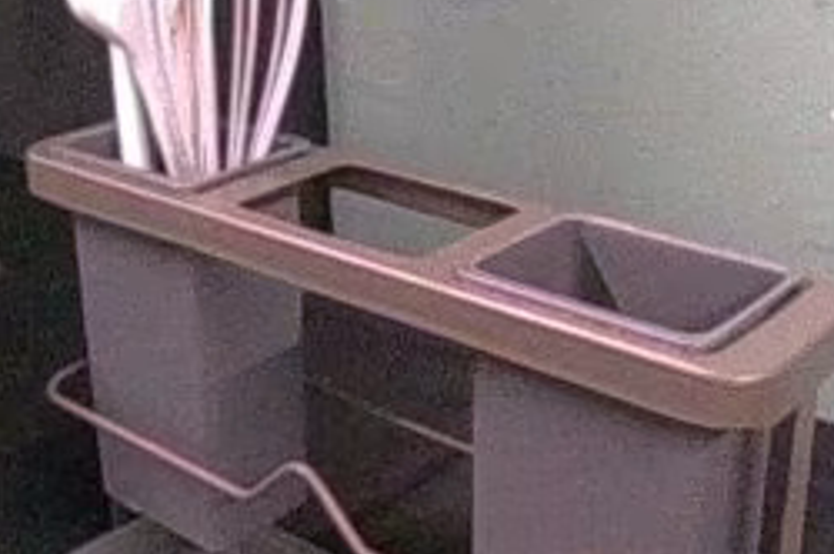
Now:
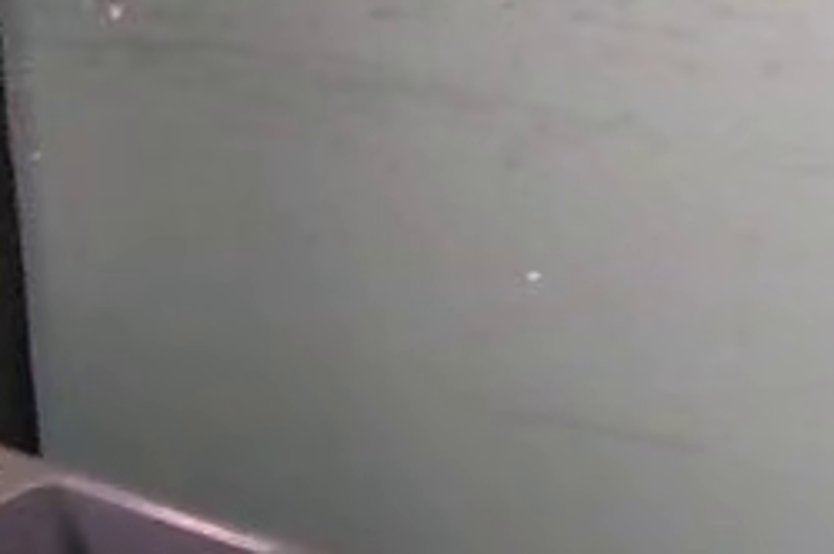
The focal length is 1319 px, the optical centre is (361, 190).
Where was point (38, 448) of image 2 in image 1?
hidden
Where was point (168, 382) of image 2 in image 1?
hidden
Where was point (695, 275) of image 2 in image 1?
out of view
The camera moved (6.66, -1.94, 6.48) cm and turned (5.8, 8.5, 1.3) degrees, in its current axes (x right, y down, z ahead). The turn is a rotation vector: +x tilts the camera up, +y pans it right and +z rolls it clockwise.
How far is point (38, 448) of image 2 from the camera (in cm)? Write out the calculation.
Same point in image 1: hidden, so can't triangulate
Depth by eye ≈ 103.7 cm
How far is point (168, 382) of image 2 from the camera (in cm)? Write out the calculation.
Same point in image 1: hidden, so can't triangulate
Depth by eye ≈ 95.1 cm
